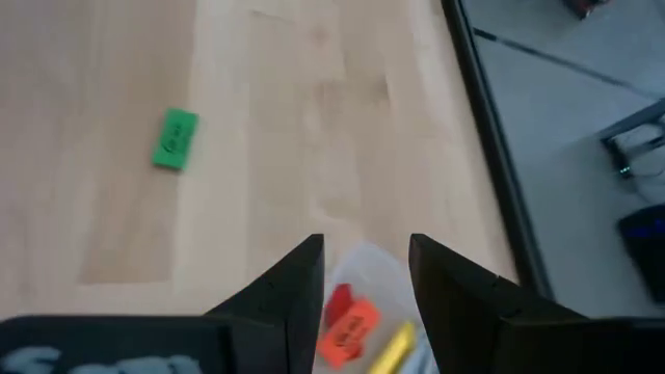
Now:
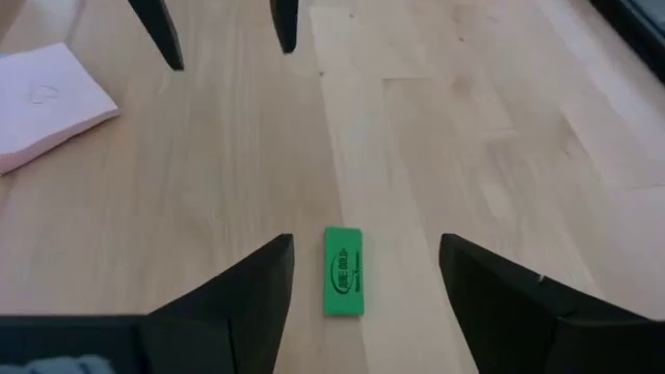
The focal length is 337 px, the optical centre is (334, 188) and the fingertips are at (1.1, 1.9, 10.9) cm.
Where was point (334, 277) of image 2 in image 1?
[165, 141]
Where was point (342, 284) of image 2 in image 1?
[171, 146]
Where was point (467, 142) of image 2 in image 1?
[306, 77]
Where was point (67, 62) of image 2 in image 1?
out of view
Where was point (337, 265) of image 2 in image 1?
[170, 133]
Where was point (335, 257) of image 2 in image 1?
[170, 127]
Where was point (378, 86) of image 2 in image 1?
[248, 16]
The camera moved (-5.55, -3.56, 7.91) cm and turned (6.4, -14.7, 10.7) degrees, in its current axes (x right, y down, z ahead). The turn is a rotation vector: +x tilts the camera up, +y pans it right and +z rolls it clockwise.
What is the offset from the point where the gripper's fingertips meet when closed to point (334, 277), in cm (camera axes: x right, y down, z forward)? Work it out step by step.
In image 1: (165, 141)
Lens distortion: small
Corrected for the turn = (165, 141) rotated by (-6.4, 14.7, -10.7) degrees = (261, 203)
Parallax in y = 203 - 277 = -74 px
Pixels from centre = 203 - 188 = 15 px
Depth = (focal length × move down - pixels from centre × move ahead) / parallax = (337 × (-3.56) - 15 × 7.91) / (-74) = (-1199.72 - 118.65) / (-74) = -1318.37 / (-74) = 17.8 cm
Right of the camera = (x - centre x) × depth / focal length = (334 - 334) × 17.8 / 337 = 0.0 cm
Down from the camera = (y - centre y) × depth / focal length = (277 - 188) × 17.8 / 337 = 4.7 cm
Offset = (right, down, depth) - fingertips = (0.0, 4.7, 17.8) - (1.1, 1.9, 10.9) = (-1.1, 2.8, 6.9) cm
Between the fingers? no
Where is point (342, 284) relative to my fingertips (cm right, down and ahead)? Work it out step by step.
In image 1: (171, 146)
Lens distortion: small
Corrected for the turn = (171, 146) rotated by (-6.4, 14.7, -10.7) degrees = (267, 206)
Parallax in y = 206 - 284 = -78 px
Pixels from centre = 206 - 188 = 18 px
Depth = (focal length × move down - pixels from centre × move ahead) / parallax = (337 × (-3.56) - 18 × 7.91) / (-78) = (-1199.72 - 142.38) / (-78) = -1342.1 / (-78) = 17.2 cm
Right of the camera = (x - centre x) × depth / focal length = (342 - 334) × 17.2 / 337 = 0.4 cm
Down from the camera = (y - centre y) × depth / focal length = (284 - 188) × 17.2 / 337 = 4.9 cm
Offset = (right, down, depth) - fingertips = (0.4, 4.9, 17.2) - (1.1, 1.9, 10.9) = (-0.7, 3.0, 6.3) cm
Between the fingers? no
